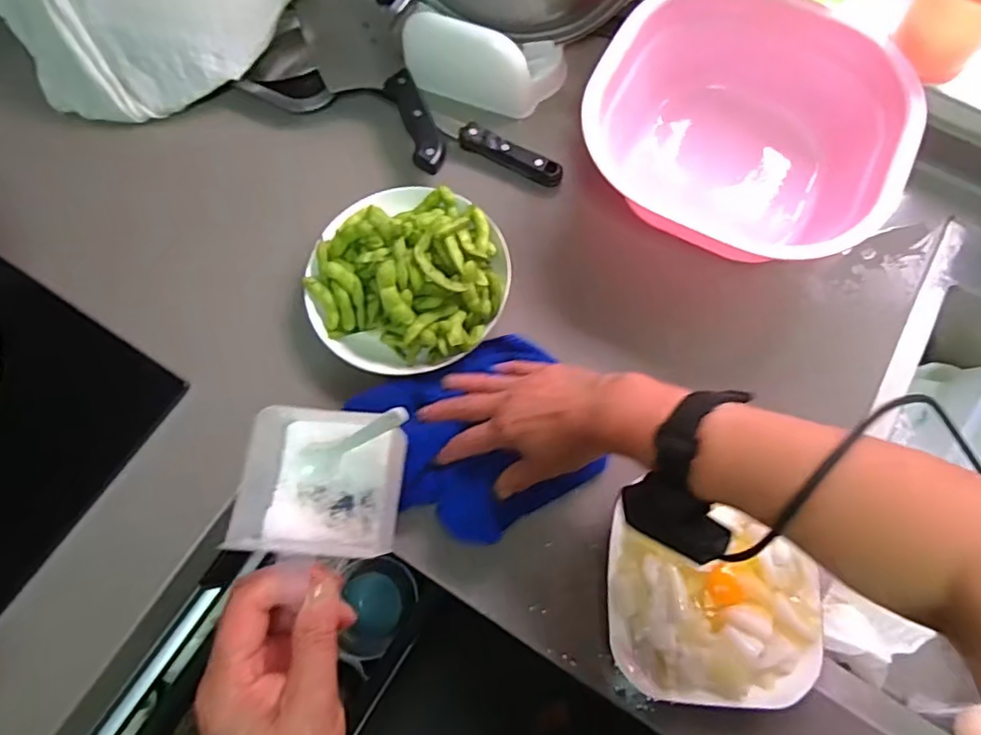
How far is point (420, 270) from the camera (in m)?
0.480
